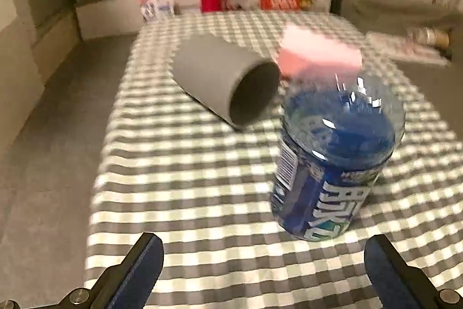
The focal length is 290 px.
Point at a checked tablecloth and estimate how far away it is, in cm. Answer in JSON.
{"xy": [227, 289], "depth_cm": 17.8}
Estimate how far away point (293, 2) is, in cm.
161.2
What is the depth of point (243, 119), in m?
0.287
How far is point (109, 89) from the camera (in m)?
1.175
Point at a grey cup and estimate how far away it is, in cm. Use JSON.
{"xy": [227, 84], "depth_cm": 24.0}
